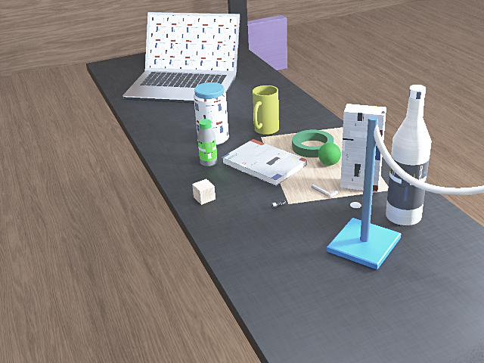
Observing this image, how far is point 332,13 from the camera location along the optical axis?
504.4cm

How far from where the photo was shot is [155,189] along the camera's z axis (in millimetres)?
2976

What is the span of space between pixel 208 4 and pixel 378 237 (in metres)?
3.688

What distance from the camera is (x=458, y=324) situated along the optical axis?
107.0 centimetres

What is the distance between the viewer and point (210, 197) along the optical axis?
1426 millimetres

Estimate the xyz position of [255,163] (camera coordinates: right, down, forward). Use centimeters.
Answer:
(3.5, -4.4, 153.3)

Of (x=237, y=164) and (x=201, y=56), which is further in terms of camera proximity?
(x=201, y=56)

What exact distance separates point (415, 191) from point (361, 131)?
18.2 centimetres

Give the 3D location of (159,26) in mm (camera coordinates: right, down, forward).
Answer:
(-278, -526, 2087)

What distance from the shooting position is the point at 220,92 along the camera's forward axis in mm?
1589

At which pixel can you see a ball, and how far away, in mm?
(329, 153), 1504 mm

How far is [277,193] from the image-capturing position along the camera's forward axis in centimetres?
144.7

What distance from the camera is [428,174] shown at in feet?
9.752

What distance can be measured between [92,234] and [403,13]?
11.395ft

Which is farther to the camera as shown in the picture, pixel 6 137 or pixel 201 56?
pixel 6 137

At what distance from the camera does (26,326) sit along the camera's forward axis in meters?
2.238

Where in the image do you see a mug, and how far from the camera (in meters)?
(265, 110), 1.659 meters

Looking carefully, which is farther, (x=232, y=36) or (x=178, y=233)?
(x=178, y=233)

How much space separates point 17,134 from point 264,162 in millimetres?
2423
